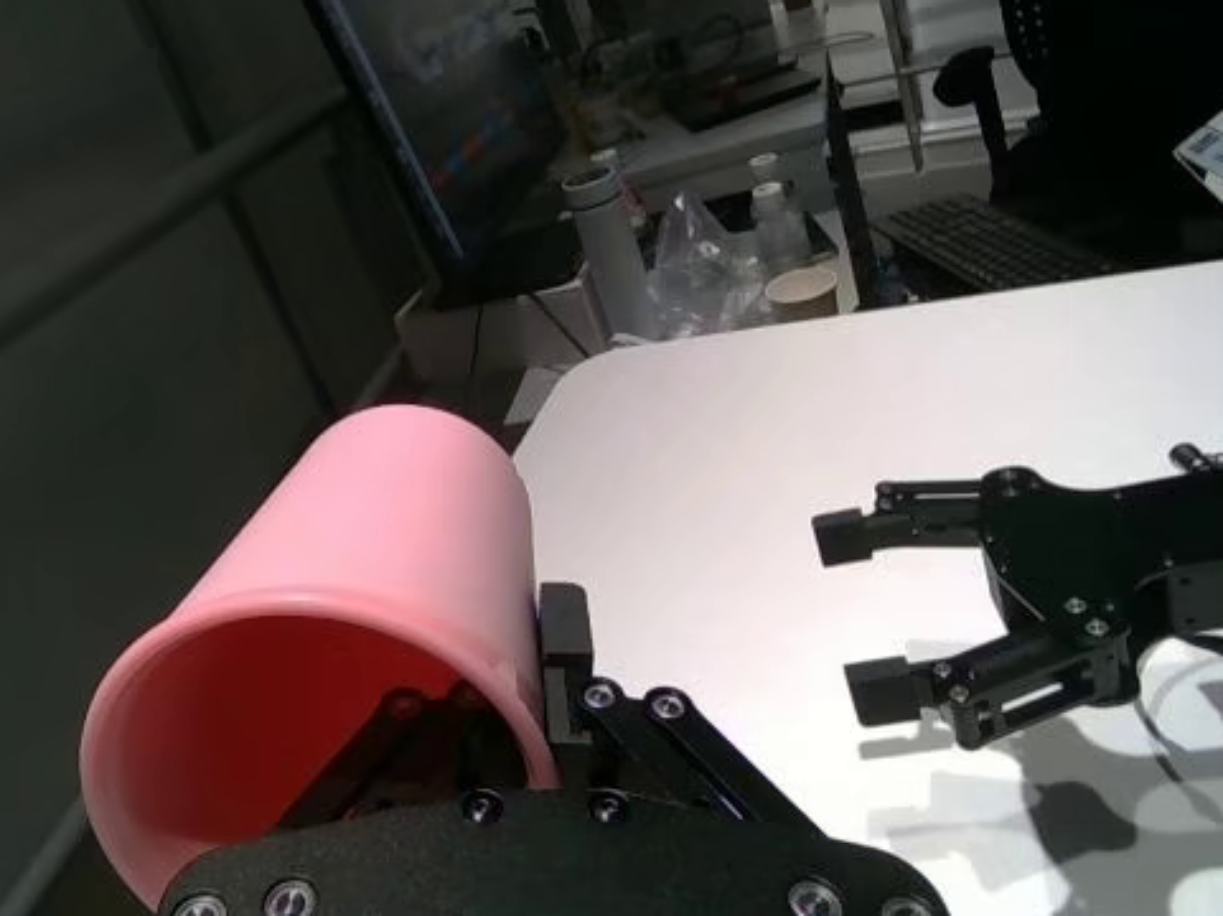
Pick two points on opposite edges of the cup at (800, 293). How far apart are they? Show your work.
True span ≈ 6.8 cm
Edges: (769, 299), (837, 288)
Span in pixels = √((837 − 769)² + (299 − 288)²) = 69 px
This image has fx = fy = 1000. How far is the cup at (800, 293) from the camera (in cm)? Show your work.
Depth = focal length × true span / span in pixels = 1000 × 6.8 / 69 = 98.6 cm
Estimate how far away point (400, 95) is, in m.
1.044
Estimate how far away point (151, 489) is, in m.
1.135
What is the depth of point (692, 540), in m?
0.578
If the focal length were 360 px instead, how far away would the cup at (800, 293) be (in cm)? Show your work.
Depth = focal length × true span / span in pixels = 360 × 6.8 / 69 = 35.5 cm
